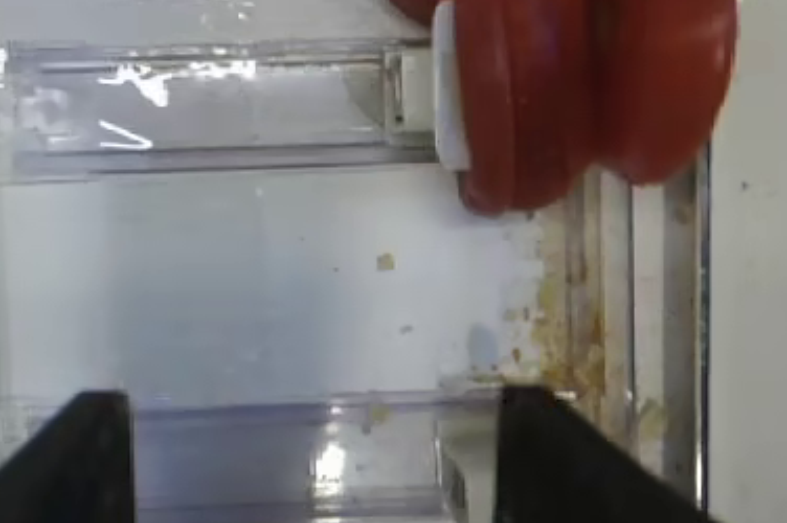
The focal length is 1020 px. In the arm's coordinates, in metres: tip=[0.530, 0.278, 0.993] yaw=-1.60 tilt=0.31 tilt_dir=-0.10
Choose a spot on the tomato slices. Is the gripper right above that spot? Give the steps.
Tomato slices: at (568, 65)
Going straight down, the gripper lands at: (292, 282)
Error right in the picture ~ 0.062 m
Error up in the picture ~ 0.056 m
Picture right, in the arm's axes = (cos(yaw), sin(yaw)) = (cos(-1.60), sin(-1.60)) = (-0.029, -1.000)
Picture up, in the arm's axes = (-sin(yaw), cos(yaw)) = (1.000, -0.029)
Move = error right * picture right + error up * picture up = 0.062 * (-0.029, -1.000) + 0.056 * (1.000, -0.029) = (0.054, -0.064) m
New position = tip + move = (0.530, 0.278) + (0.054, -0.064) = (0.584, 0.214) m
Length of the move = sqrt(0.054**2 + (-0.064)**2) = 0.084 m
Lined up (within 0.02 m)? 0.084 >= 0.02, so no
